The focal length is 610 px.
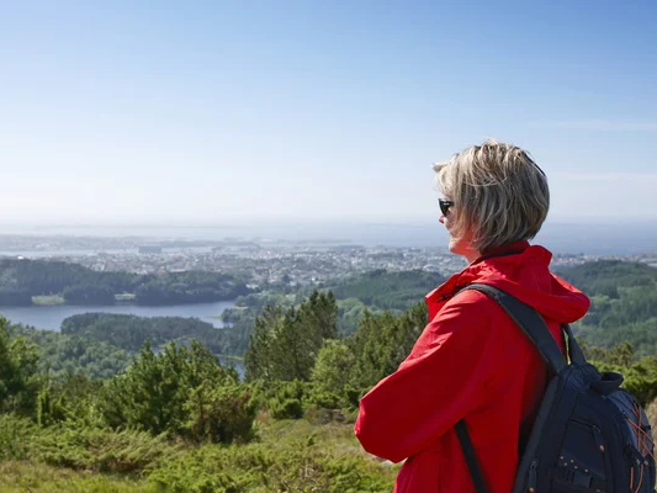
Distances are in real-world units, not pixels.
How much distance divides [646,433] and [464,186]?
81 centimetres

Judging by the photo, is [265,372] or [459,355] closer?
[459,355]

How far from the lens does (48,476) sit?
565 centimetres

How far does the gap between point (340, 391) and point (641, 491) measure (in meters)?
19.5

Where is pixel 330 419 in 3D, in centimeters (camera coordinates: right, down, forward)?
(6, 446, 1561)

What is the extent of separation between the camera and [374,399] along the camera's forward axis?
1.46 m

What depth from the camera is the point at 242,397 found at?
30.4 ft

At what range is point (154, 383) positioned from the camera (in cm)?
1009

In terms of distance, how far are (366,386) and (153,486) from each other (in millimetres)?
18347

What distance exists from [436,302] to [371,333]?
2861cm

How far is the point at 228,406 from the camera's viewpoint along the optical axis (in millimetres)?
9159

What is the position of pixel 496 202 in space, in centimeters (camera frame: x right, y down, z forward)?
(43, -11, 154)

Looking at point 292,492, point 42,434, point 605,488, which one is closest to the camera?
point 605,488

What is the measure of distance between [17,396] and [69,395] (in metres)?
13.9

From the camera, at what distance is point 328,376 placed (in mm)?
29031

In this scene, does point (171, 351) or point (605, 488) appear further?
point (171, 351)

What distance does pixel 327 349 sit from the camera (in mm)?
30921

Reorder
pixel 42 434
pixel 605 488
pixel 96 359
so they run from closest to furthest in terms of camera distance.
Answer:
pixel 605 488 < pixel 42 434 < pixel 96 359

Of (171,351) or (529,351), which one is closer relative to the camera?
(529,351)

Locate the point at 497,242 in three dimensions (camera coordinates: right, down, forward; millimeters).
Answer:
(439, -11, 1576)

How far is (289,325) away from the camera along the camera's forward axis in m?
36.6

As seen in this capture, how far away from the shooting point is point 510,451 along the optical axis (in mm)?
1464

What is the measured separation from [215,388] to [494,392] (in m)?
8.64
